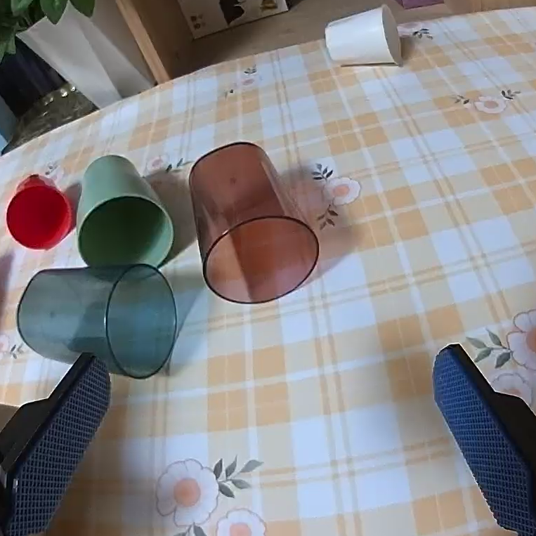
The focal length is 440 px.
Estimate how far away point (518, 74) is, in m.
0.351
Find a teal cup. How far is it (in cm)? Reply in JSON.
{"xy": [124, 224], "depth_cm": 33.3}
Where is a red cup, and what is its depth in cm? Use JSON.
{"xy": [38, 215], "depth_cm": 38.0}
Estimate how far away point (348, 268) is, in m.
0.273
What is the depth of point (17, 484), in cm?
6.2
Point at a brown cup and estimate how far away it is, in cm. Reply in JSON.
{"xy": [257, 243], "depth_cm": 23.8}
